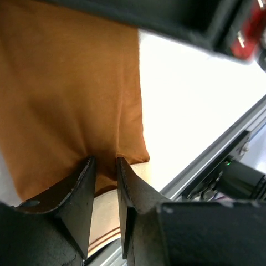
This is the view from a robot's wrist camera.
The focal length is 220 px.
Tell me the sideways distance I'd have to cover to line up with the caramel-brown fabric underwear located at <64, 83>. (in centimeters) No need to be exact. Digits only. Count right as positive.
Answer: -2
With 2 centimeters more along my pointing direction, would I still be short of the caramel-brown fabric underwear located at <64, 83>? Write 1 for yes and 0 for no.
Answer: 0
